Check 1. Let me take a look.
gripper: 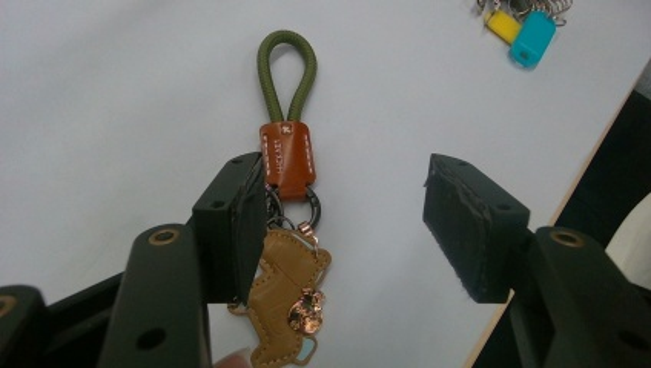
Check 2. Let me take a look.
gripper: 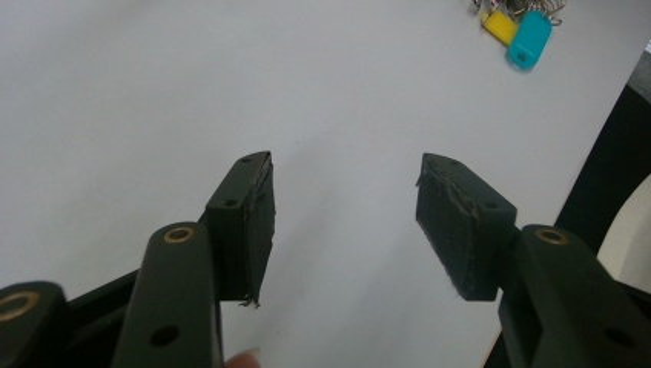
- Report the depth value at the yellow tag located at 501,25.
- Maybe 0.226 m.
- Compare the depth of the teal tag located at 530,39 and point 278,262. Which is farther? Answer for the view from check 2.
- The teal tag located at 530,39 is the farther one.
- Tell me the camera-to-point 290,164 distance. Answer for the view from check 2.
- About 0.171 m from the camera.
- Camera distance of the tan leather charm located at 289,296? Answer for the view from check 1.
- I'd say 0.144 m.
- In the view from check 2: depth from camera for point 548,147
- That's 0.206 m.
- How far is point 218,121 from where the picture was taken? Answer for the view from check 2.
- It's 0.172 m away.
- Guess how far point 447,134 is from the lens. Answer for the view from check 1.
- 0.197 m.
